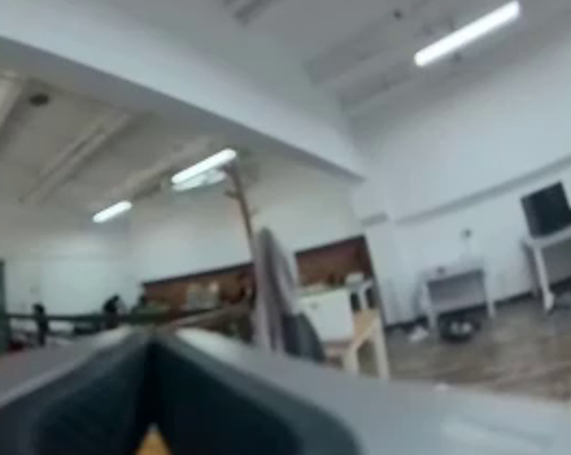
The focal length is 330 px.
(1) Let me know the depth of point column 421, row 305. Roughly is fine. Say it as you would aloud.
Solution: four hundred sixty-nine centimetres
(2) Which would the camera see as farther away: point column 306, row 46 or point column 286, row 279?
Solution: point column 306, row 46
(3) closer one? point column 99, row 192 / point column 181, row 46
Solution: point column 181, row 46
(4) Quick one: depth of point column 273, row 251? Roughly is fine. Say it as you would aloud.
Solution: one hundred forty-six centimetres
(5) Looking at this photo, what's the depth of point column 140, row 55? Roughly is fine. Say it as you would aloud.
Solution: one hundred forty-eight centimetres
(6) What's the distance between point column 140, row 55 and point column 181, row 46? Roughly is fine. Say it as you would aloud.
Solution: forty-six centimetres
